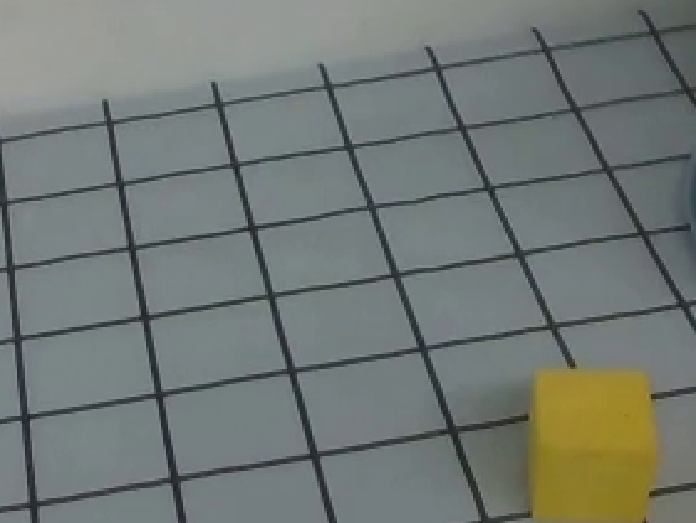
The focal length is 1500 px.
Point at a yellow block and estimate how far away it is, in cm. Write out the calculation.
Pixel: (590, 435)
Opposite edges: (593, 370), (593, 521)
Apparent span = 521 - 370 = 151 px
True span ≈ 5.1 cm
Distance = focal length · true span / apparent span = 1500 · 5.1 / 151 = 50.7 cm
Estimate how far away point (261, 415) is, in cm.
55.7
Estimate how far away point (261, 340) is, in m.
0.59
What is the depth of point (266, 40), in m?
0.70
